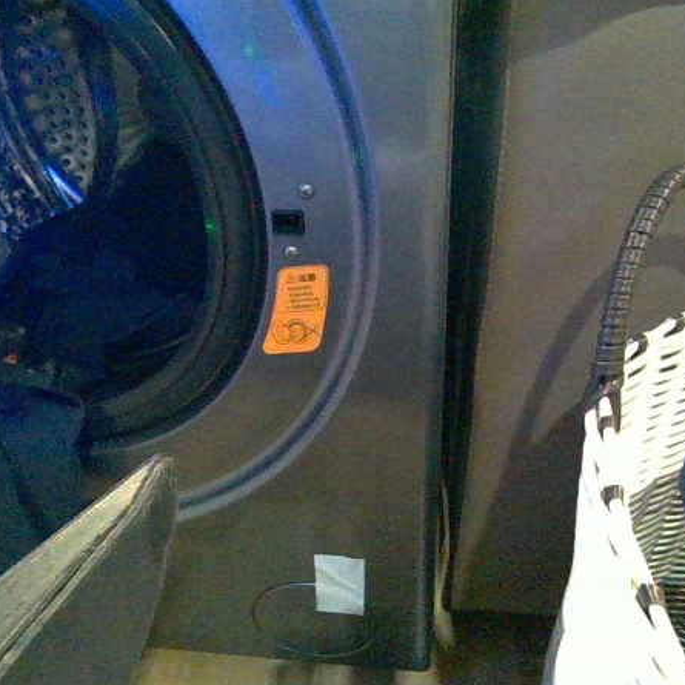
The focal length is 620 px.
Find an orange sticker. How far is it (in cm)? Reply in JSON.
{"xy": [299, 299], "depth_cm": 36.8}
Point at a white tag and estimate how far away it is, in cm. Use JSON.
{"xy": [340, 576], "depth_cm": 50.2}
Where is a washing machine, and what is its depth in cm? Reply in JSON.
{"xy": [256, 96], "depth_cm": 30.9}
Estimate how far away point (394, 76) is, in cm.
29.8
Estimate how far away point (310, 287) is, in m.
0.363
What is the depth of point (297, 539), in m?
0.481
